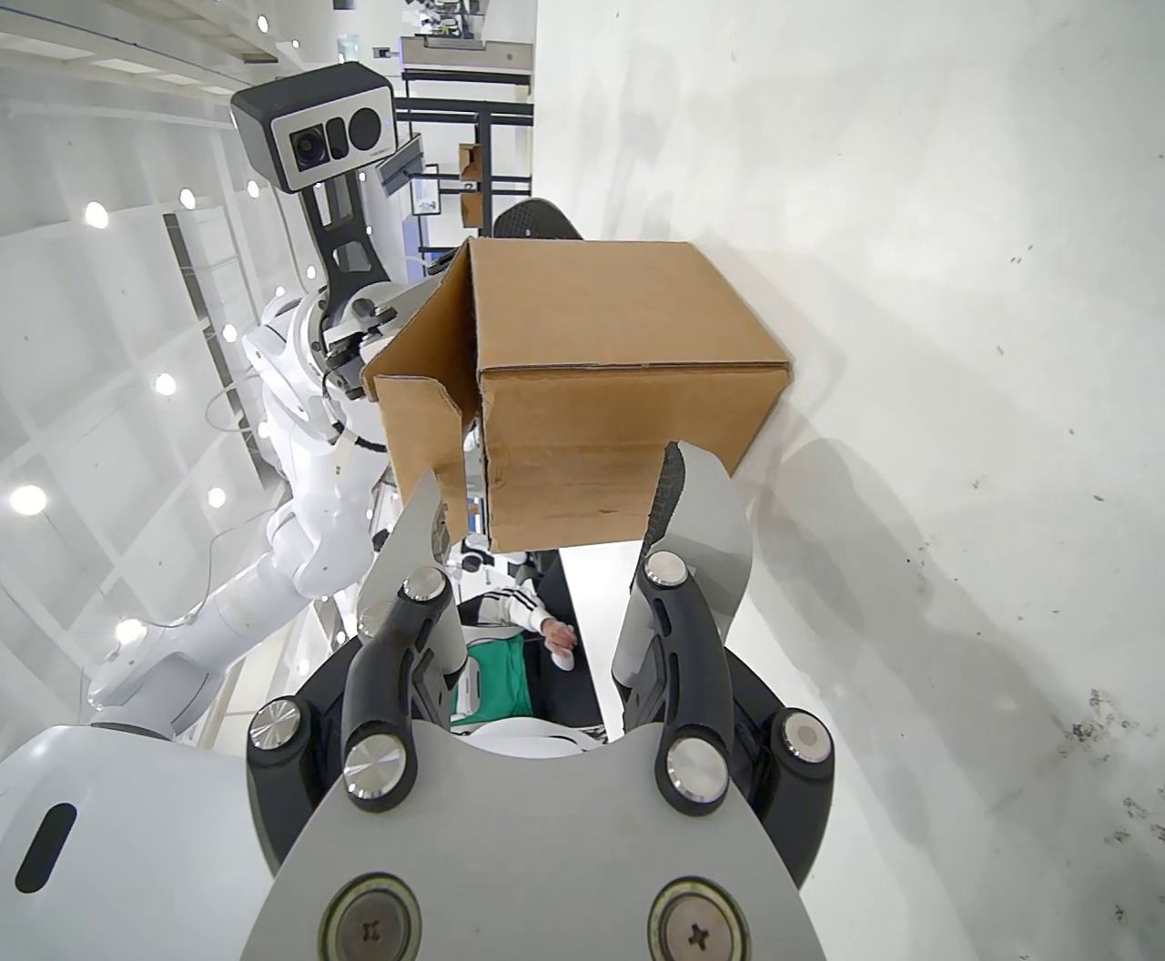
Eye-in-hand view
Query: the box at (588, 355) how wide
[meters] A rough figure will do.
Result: 0.11 m
